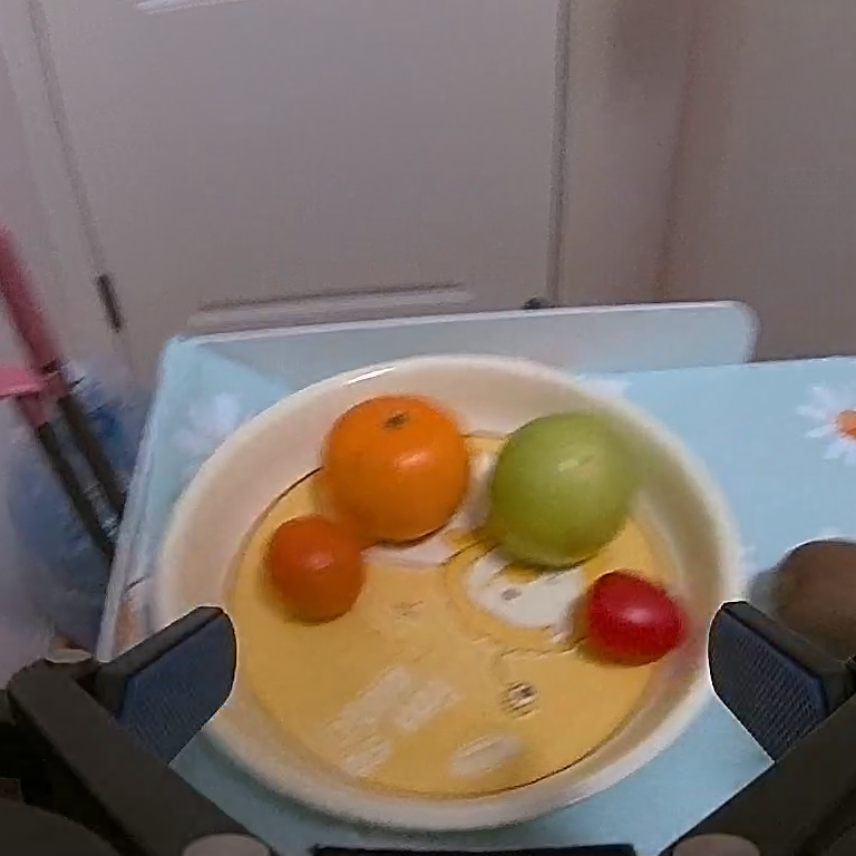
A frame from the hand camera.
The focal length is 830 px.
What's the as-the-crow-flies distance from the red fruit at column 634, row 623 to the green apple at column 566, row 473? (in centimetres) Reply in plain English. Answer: Taking depth into account, the red fruit at column 634, row 623 and the green apple at column 566, row 473 are 5.5 centimeters apart.
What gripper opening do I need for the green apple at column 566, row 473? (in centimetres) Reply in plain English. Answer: The width of the green apple at column 566, row 473 is 4.9 centimeters.
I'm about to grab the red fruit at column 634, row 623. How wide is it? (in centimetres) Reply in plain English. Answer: The span of the red fruit at column 634, row 623 from edge to edge is 3.3 centimeters.
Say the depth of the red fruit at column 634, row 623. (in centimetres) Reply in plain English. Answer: The estimated depth of the red fruit at column 634, row 623 from the camera is 26.2 centimeters.
